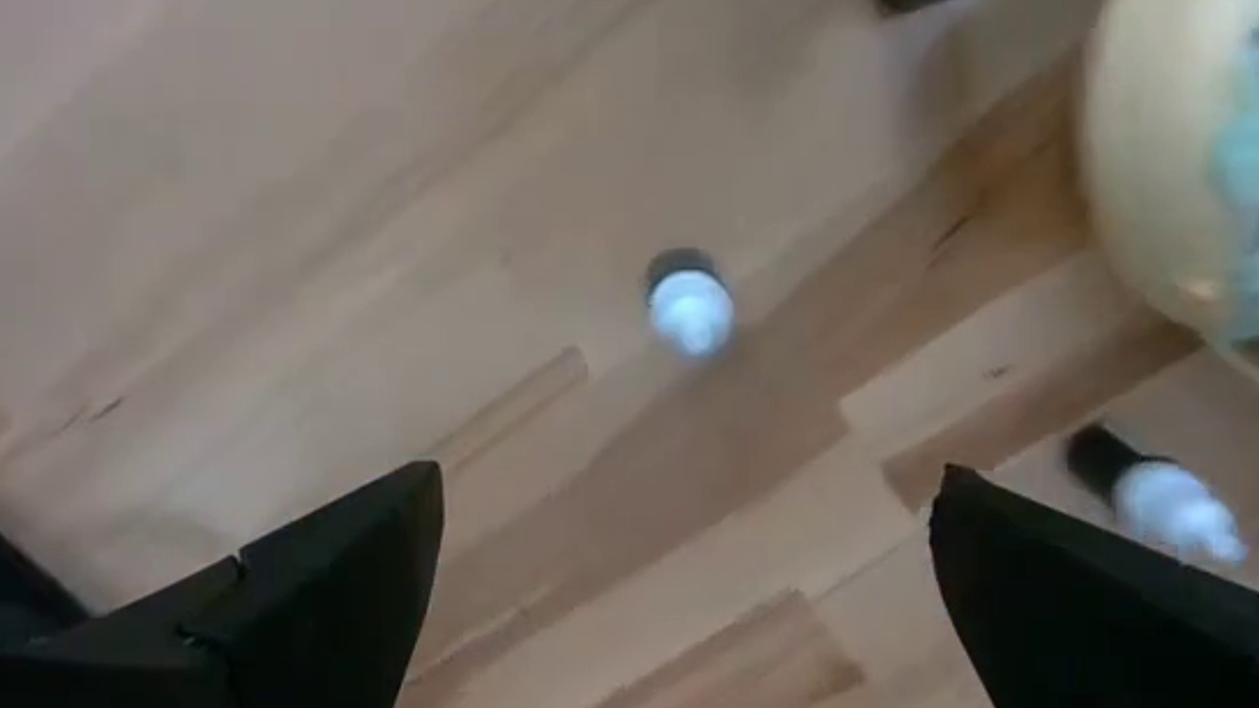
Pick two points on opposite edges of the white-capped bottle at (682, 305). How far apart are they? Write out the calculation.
Physical size ≈ 1.8 cm
Edge pixels: (650, 322), (724, 285)
Apparent size = √((724 - 650)² + (322 - 285)²) = 83 px
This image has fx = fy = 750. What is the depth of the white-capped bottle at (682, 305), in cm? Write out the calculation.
Depth = focal length · physical size / apparent size = 750 · 1.8 / 83 = 16.3 cm
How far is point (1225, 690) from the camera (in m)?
0.06
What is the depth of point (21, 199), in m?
0.18
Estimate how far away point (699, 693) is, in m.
0.23
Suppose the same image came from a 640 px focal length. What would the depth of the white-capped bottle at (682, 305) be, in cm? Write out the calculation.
Depth = focal length · physical size / apparent size = 640 · 1.8 / 83 = 13.9 cm
